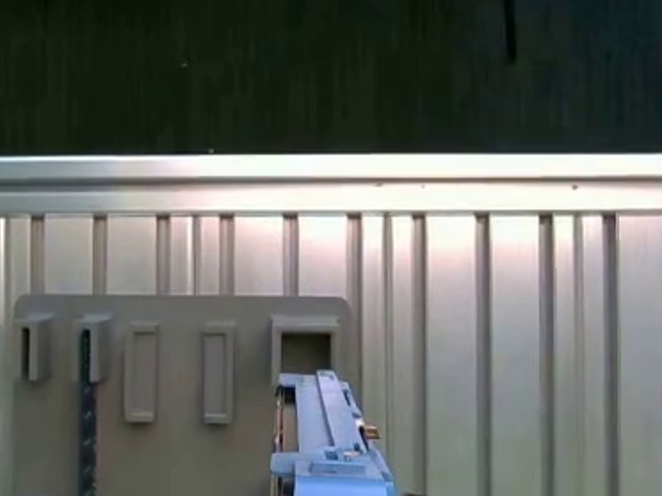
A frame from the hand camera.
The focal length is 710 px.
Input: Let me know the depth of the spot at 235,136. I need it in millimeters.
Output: The spot at 235,136 appears at a camera distance of 1236 mm.
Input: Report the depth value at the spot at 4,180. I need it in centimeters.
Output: From where the picture was taken, the spot at 4,180 is about 42.7 cm away.
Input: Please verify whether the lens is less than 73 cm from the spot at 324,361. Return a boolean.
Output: true
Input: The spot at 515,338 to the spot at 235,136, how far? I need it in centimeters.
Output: Between the spot at 515,338 and the spot at 235,136, the distance is 87.8 cm.
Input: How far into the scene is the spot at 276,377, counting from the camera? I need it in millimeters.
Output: Looking through the camera, the spot at 276,377 is about 392 mm away.
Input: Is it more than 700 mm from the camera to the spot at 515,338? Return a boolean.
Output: false
